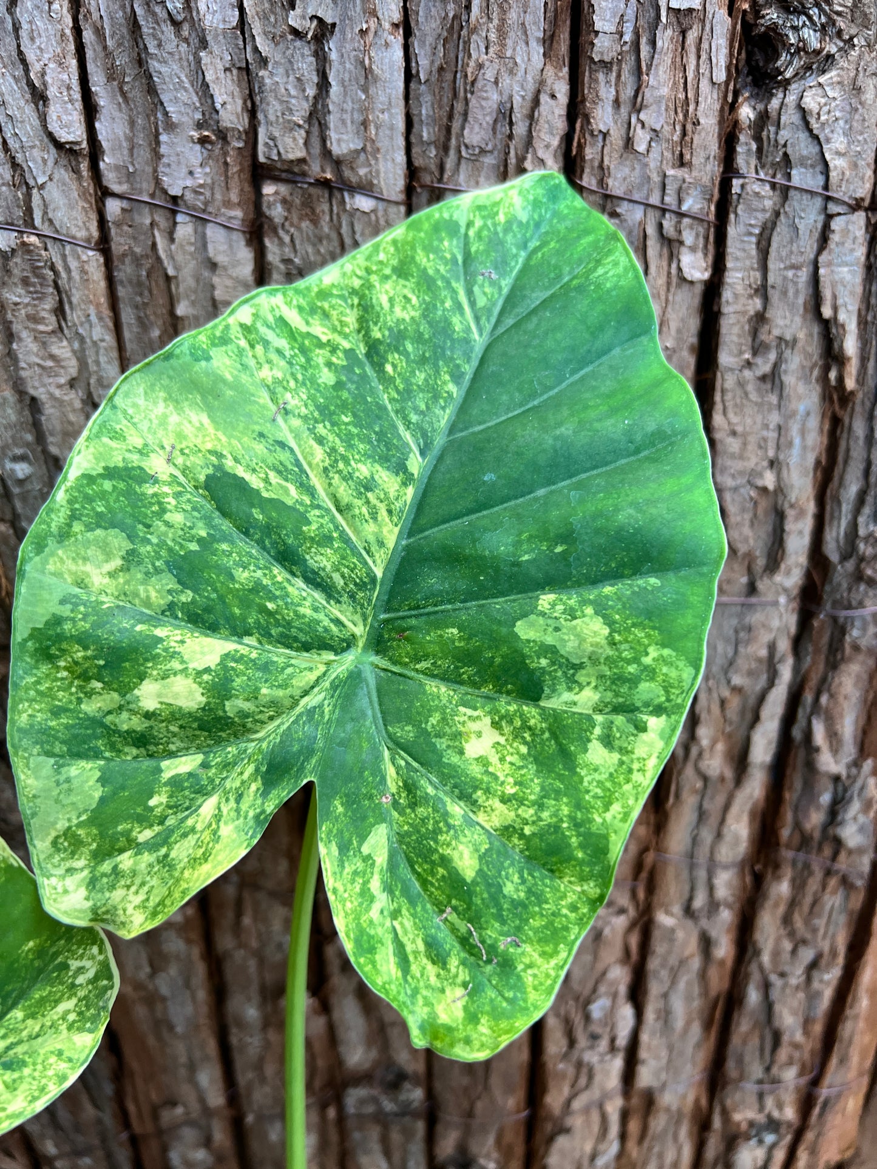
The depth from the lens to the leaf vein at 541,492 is 32.3 centimetres.
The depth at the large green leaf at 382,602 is 33.5 centimetres.
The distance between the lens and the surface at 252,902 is 47.1 centimetres.
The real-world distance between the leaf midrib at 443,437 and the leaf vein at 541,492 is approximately 3.8 centimetres.
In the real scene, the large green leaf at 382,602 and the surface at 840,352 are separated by 23.4 centimetres, point to point.
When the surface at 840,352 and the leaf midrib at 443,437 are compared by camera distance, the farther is the surface at 840,352.
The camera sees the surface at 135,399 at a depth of 30.6 centimetres.
